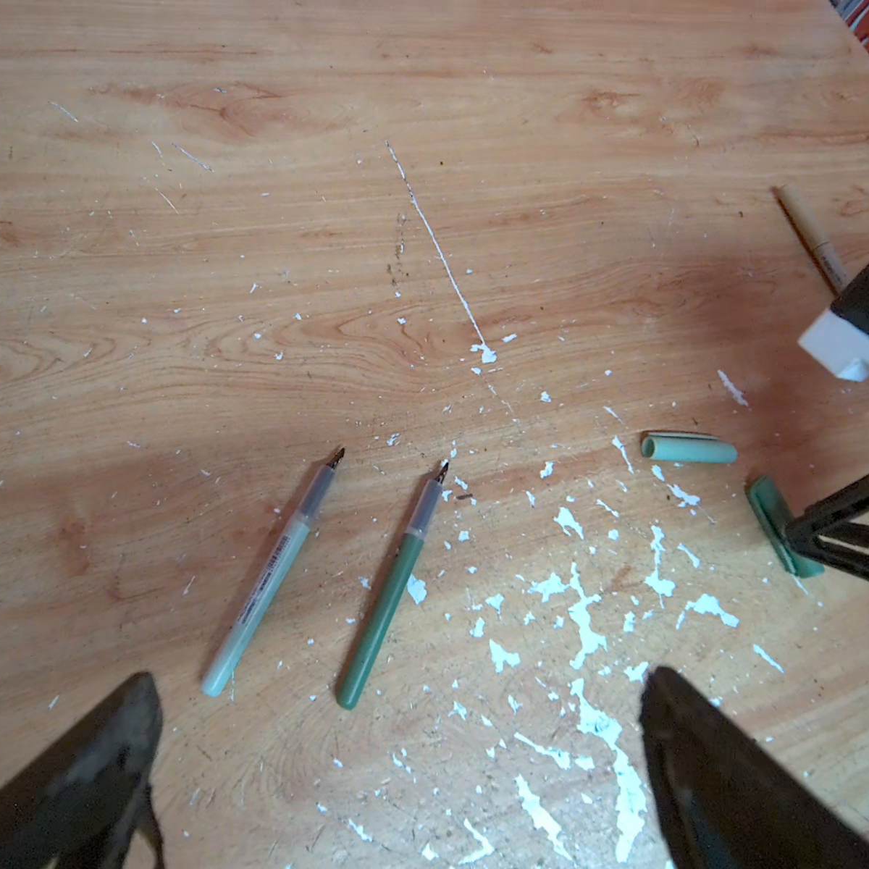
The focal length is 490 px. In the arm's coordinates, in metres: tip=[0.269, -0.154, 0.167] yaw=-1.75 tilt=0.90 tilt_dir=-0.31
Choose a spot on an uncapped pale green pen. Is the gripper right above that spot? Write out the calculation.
Uncapped pale green pen: at (265, 580)
Where the gripper would land: (338, 671)
Gap right in the picture ≈ -0.037 m
Gap up in the picture ≈ 0.038 m
Picture right, in the arm's axes = (cos(yaw), sin(yaw)) = (cos(-1.75), sin(-1.75)) = (-0.178, -0.984)
Picture up, in the arm's axes = (-sin(yaw), cos(yaw)) = (0.984, -0.178)
Move = gap right × picture right + gap up × picture up = -0.037 × (-0.178, -0.984) + 0.038 × (0.984, -0.178) = (0.044, 0.030) m
New position = tip + move = (0.269, -0.154) + (0.044, 0.030) = (0.313, -0.124) m
Distance to move = √(0.044² + 0.030²) = 0.053 m
Lined up (within 0.02 m)? 0.053 ≥ 0.02, so no
